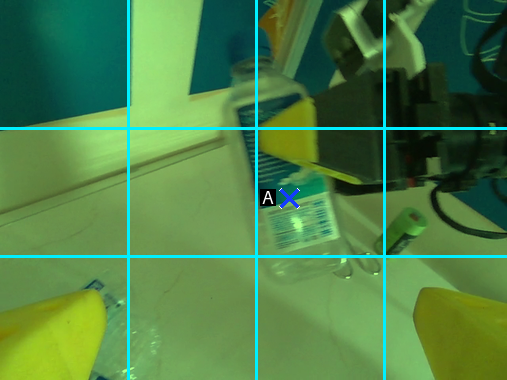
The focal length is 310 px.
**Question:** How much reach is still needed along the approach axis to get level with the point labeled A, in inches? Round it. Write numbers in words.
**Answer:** Four inches

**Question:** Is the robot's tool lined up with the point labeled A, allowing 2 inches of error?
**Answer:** Yep

